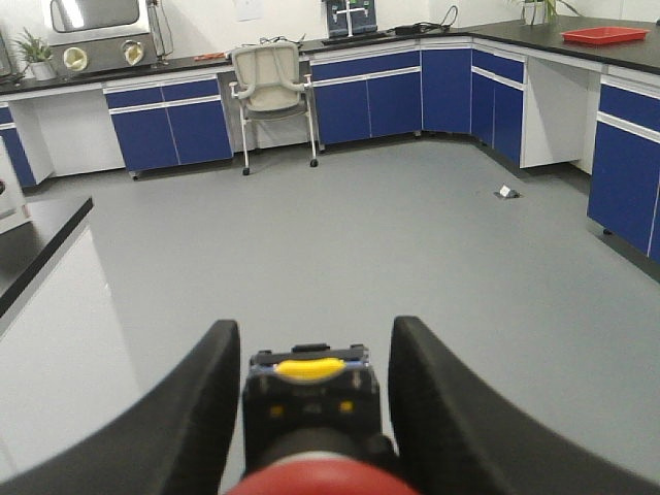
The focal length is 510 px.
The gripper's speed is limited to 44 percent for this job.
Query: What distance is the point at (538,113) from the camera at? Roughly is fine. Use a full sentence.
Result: The point at (538,113) is at a depth of 9 ft.
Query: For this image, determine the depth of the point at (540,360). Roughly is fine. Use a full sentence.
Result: The point at (540,360) lies at roughly 5 ft from the camera.
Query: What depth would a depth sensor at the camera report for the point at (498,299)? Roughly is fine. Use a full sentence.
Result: The point at (498,299) has a depth from the camera of 6 ft.
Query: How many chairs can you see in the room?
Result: I can see one chair.
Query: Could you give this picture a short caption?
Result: A robot gripper looks out over a grey floor toward blue cabinets with dark countertops.
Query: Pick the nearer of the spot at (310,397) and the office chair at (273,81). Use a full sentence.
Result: In the depth comparison of the spot at (310,397) and the office chair at (273,81), the closer one is the spot at (310,397).
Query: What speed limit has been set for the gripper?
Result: The gripper's speed limit is 44 percent.
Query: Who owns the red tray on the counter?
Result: The photo can't tell me who owns the red tray.
